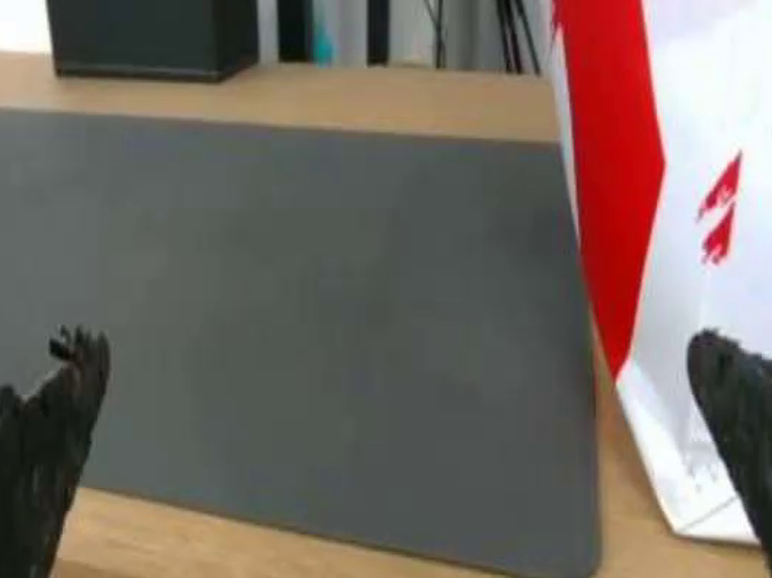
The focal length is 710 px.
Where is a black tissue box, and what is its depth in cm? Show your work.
Pixel: (155, 15)
Opposite edges: (49, 17), (257, 14)
Apparent size = √((257 − 49)² + (17 − 14)²) = 208 px
True size ≈ 23.0 cm
Depth = focal length × true size / apparent size = 710 × 23.0 / 208 = 78.5 cm
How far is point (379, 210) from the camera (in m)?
0.47
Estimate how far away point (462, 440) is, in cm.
28.7
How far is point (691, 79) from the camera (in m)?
0.20
